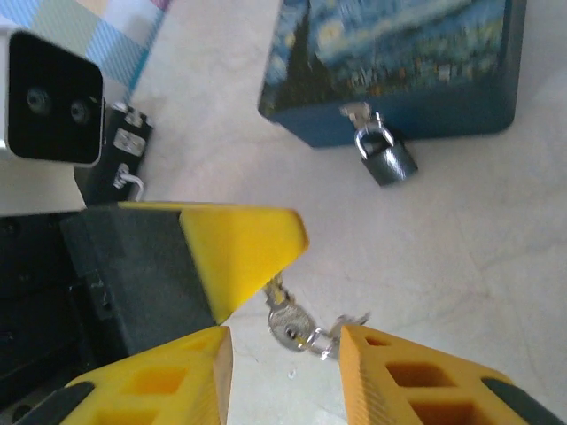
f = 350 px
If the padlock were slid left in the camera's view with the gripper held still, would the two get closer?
Yes.
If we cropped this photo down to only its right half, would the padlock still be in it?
Yes.
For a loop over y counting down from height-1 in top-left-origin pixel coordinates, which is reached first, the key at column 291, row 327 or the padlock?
The key.
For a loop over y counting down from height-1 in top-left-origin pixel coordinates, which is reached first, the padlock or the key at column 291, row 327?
The key.
